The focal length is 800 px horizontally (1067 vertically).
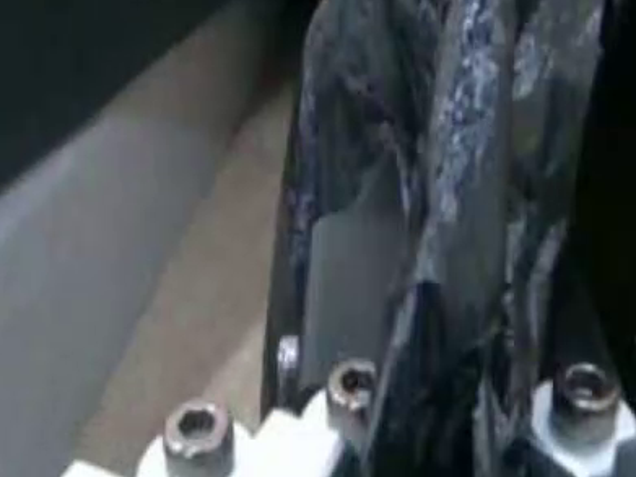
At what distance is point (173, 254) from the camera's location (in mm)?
721

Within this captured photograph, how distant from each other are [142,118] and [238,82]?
0.257 m

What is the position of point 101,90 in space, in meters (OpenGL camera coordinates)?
(-0.143, 0.074, -0.532)

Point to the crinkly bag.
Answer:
[457, 144]

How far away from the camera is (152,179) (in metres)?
0.650

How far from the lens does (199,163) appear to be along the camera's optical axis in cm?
76.0

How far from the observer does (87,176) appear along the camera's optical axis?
0.546 metres

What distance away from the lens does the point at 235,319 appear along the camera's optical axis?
0.691m

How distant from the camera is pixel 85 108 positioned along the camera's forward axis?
1.721ft

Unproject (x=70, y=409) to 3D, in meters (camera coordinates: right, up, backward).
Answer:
(-0.170, -0.088, -0.562)

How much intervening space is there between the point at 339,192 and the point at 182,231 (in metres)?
0.611

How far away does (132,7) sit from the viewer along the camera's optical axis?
53.5 centimetres

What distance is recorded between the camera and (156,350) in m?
0.665
